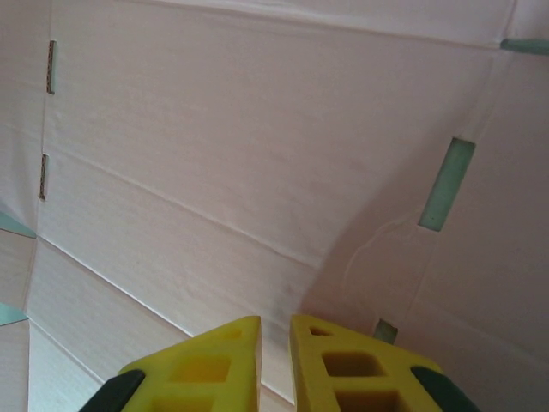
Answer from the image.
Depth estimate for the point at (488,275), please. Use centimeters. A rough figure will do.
7 centimeters.

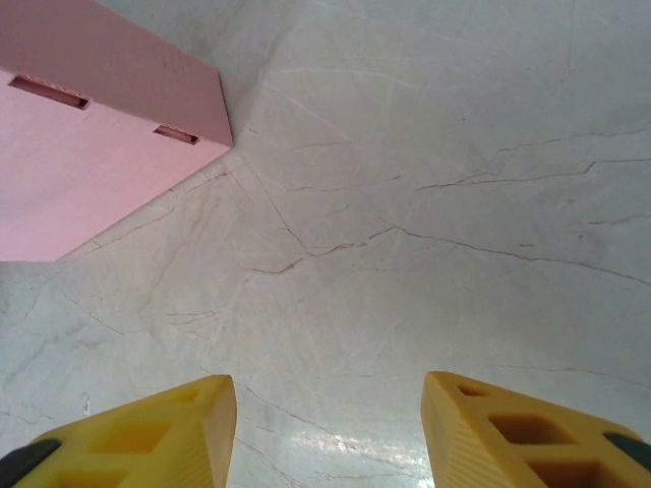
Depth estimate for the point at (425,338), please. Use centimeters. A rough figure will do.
14 centimeters.

